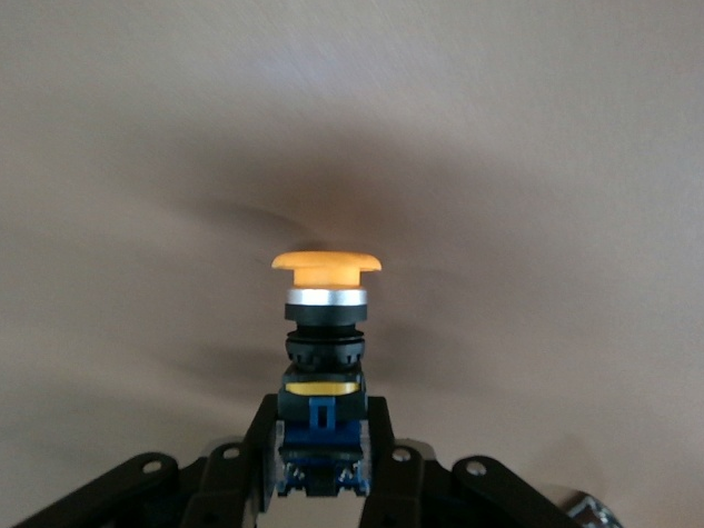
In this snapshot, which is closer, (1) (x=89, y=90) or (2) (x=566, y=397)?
(1) (x=89, y=90)

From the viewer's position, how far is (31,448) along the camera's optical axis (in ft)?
0.72

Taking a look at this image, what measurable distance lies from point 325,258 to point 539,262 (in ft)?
0.32

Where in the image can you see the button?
[324, 320]

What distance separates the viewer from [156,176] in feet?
0.57

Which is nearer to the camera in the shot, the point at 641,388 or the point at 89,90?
the point at 89,90

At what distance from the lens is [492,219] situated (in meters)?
0.18

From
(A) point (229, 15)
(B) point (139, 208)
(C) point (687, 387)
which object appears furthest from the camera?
(C) point (687, 387)

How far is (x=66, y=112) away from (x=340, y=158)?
10.6 centimetres

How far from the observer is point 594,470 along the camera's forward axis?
0.23m

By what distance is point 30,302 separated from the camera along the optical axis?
0.19m

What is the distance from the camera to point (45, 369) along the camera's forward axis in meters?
0.20

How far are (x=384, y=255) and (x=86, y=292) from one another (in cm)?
13.3

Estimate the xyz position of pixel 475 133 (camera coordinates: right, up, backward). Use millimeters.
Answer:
(48, 51, -167)

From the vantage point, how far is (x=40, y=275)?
0.19 m

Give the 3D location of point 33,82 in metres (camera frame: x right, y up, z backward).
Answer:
(-0.119, 0.068, -0.161)

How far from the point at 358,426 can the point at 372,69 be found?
0.417 ft

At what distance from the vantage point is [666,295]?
191mm
